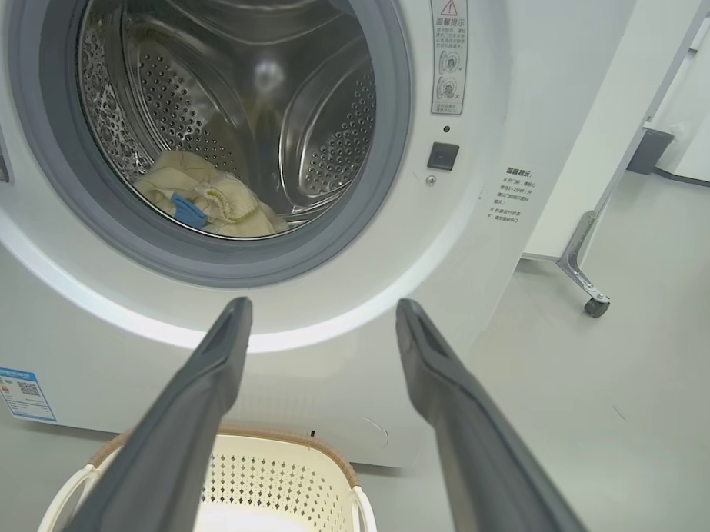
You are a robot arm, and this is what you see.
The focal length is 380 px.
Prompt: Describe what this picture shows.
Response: Two grey gripper fingers point toward an open white washing machine with a pale yellow cloth inside its metal drum, and a cream basket sits on the floor below.

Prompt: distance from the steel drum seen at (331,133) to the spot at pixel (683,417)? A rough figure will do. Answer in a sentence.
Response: They're about 35 inches apart.

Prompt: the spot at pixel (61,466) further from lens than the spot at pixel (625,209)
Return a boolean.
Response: false

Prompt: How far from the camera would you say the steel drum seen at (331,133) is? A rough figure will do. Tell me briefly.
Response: Somewhere near 26 inches.

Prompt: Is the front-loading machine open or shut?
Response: It is open, with the inside in plain view.

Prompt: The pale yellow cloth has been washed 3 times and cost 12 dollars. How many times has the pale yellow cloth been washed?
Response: 3 times

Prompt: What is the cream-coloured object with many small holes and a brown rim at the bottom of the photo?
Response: It is a plastic basket.

